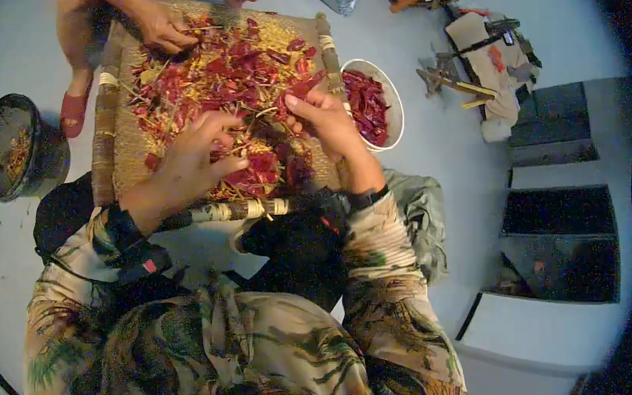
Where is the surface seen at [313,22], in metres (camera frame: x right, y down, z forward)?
(0.010, -0.532, 0.588)

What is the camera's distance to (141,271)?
20.9 cm

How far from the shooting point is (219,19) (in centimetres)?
43.8

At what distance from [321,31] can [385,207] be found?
573mm

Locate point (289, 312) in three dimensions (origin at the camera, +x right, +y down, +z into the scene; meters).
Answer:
(-0.028, 0.133, 0.251)

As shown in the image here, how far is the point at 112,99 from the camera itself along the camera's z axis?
11.03 inches

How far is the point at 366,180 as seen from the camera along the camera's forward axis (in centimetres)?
32.4

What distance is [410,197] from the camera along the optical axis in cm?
97.9

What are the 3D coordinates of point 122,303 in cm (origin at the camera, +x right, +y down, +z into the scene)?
(-21.2, 12.5, 18.4)

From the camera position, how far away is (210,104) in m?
0.415

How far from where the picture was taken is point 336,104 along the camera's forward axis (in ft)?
1.053

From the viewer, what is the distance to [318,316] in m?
0.254

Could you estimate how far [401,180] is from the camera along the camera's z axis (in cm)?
104.4

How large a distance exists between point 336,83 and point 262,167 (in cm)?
30.0

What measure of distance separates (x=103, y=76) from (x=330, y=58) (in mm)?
554
